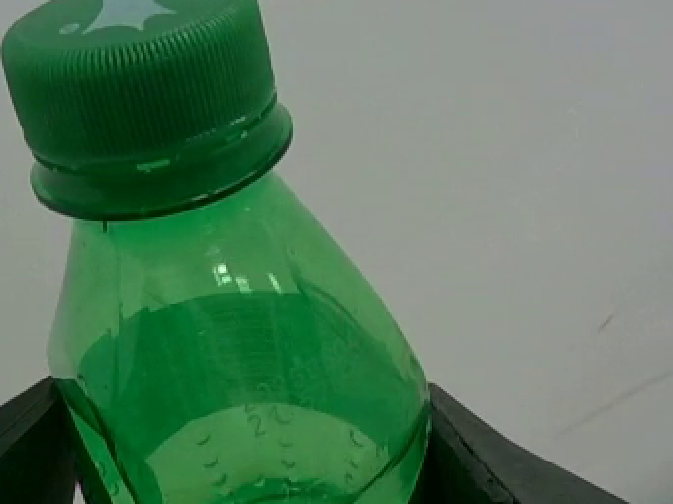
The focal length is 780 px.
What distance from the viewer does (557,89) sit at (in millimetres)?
391

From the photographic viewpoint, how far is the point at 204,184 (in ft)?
0.312

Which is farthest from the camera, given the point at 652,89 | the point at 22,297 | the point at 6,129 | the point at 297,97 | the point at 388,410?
the point at 652,89

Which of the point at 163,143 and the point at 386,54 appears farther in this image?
the point at 386,54

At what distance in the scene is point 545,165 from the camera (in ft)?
1.329

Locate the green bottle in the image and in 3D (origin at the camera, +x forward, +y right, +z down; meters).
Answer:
(226, 461), at (0.103, -0.015, 0.029)

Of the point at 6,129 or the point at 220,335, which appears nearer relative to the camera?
the point at 220,335

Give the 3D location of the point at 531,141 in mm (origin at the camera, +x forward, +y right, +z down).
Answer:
(395, 95, -54)

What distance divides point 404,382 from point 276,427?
0.026 m

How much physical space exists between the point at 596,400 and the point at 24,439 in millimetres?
440

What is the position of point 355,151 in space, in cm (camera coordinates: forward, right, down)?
(35.0, 0.8, -4.4)

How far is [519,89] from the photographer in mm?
381

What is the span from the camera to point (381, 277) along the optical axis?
0.382 meters

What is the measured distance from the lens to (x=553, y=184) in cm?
41.2

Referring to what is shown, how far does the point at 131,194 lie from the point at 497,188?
321 mm

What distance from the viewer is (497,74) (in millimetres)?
371

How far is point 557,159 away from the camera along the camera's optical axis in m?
0.407
